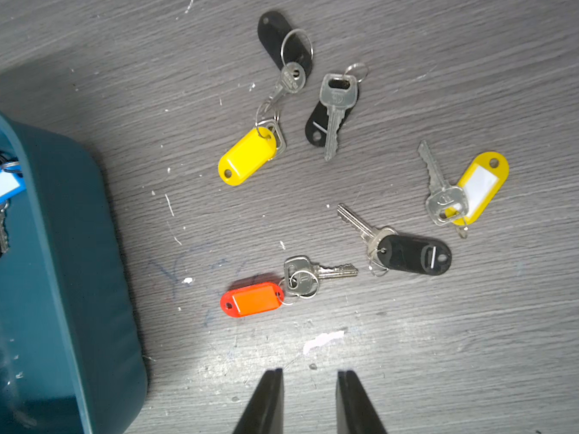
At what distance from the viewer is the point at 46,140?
0.669ft

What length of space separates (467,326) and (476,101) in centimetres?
14.0

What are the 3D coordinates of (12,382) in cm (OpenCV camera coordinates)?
(-23.7, 13.4, 27.5)

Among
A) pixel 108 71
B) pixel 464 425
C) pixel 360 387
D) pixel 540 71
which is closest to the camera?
pixel 360 387

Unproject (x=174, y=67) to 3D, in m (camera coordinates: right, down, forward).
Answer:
(-0.085, -0.105, 0.228)

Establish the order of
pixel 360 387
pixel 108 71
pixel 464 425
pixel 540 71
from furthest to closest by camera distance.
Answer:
pixel 108 71
pixel 464 425
pixel 540 71
pixel 360 387

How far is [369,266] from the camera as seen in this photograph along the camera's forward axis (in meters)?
0.200

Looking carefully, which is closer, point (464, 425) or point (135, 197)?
point (464, 425)

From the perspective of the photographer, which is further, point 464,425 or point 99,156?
point 99,156

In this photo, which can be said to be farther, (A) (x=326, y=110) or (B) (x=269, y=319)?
(B) (x=269, y=319)

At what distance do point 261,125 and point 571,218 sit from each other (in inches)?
8.38

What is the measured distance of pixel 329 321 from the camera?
0.211 m

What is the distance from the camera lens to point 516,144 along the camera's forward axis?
6.72 inches

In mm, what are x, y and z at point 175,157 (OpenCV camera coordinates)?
(-86, -43, 234)

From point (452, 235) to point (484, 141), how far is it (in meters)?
0.061

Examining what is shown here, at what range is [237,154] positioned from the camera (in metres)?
0.210

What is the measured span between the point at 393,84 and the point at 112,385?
26.6 cm

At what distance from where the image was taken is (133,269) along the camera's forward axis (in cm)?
25.1

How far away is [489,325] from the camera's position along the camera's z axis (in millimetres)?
182

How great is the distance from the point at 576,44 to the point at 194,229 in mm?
280

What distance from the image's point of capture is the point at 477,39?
173 mm

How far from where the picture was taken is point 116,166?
24.8 centimetres

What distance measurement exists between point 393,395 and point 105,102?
305mm
